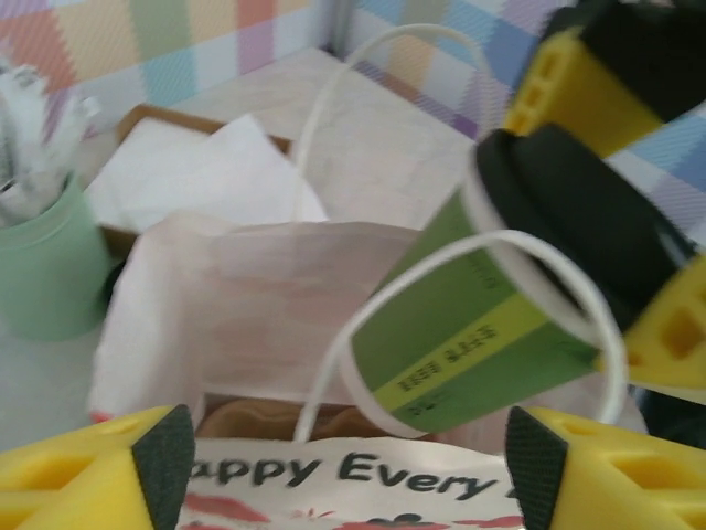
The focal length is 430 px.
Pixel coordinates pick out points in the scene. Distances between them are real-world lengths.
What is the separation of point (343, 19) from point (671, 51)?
2.727 ft

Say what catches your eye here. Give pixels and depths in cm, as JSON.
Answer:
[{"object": "paper bag", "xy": [221, 297], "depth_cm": 26.5}]

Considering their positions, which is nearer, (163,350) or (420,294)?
(420,294)

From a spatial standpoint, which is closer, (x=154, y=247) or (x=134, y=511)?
(x=134, y=511)

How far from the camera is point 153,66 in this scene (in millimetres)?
604

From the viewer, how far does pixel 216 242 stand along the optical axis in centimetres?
22.2

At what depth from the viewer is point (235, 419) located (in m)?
0.362

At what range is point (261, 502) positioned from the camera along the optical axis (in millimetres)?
185

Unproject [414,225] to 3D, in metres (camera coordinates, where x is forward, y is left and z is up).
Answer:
(0.599, -0.093, 0.056)

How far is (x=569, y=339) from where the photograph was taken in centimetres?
11.8

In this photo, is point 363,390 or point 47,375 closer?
point 363,390

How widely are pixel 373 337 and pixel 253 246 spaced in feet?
0.299

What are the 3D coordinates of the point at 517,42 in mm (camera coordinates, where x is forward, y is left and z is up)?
(695, -277, 362)

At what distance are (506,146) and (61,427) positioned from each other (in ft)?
1.383

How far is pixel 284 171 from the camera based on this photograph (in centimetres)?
53.2

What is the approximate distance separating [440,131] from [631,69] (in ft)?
2.095

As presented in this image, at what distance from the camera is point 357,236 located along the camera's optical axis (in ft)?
0.764

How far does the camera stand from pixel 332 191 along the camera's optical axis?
612mm
